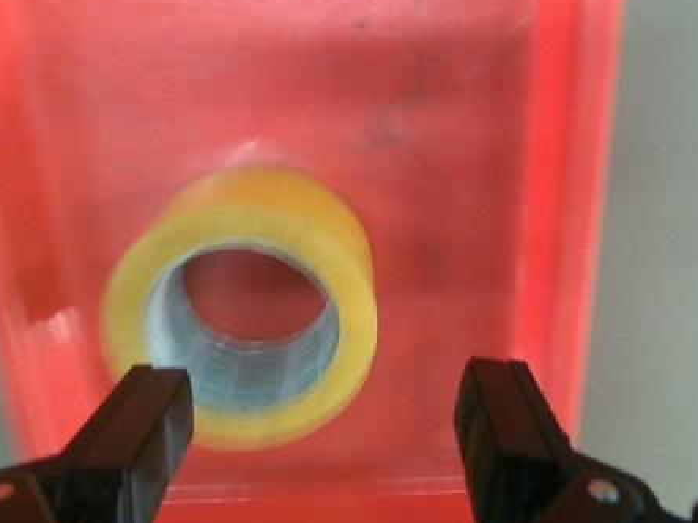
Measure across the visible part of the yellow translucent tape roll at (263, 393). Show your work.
Physical size ≈ 10.9 cm
Edge pixels: (155, 221), (353, 396)
Size in pixels = √((353 − 155)² + (396 − 221)²) = 264 px
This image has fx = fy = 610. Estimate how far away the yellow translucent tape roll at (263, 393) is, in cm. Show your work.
Distance = focal length × physical size / size in pixels = 610 × 10.9 / 264 = 25.2 cm
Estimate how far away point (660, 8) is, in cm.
26.0
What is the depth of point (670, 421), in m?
0.329
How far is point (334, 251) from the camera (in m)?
0.235
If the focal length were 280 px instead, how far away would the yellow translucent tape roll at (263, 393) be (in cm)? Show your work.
Distance = focal length × physical size / size in pixels = 280 × 10.9 / 264 = 11.6 cm
